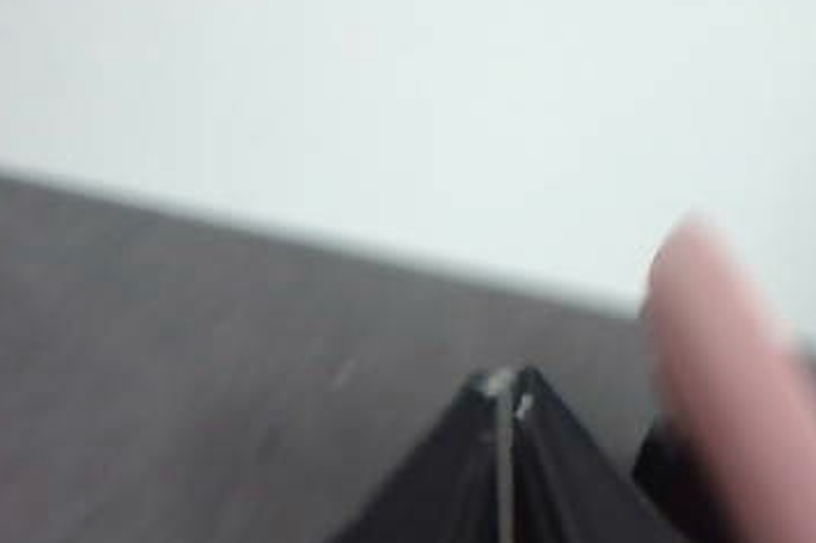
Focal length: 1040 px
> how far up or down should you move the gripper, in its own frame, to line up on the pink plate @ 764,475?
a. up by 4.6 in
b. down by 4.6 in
b.
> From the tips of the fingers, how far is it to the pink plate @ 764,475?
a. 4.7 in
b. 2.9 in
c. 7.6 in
c.
